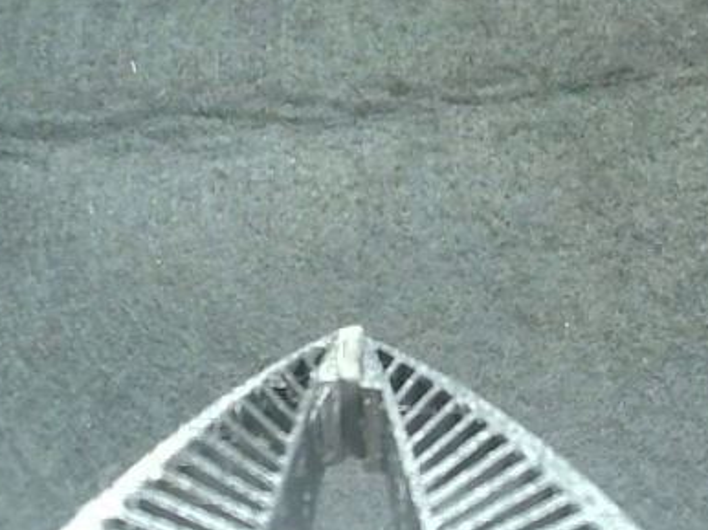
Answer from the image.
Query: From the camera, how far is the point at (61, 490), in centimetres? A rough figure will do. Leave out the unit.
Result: 17
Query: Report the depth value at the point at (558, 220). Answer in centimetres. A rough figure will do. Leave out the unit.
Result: 18
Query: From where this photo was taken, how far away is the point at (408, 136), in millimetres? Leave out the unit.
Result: 193
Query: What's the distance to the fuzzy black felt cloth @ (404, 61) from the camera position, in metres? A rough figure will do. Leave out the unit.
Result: 0.20
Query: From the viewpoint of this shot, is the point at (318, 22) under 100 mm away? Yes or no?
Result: No.
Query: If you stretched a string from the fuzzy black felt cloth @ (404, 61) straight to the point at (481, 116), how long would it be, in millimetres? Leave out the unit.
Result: 24
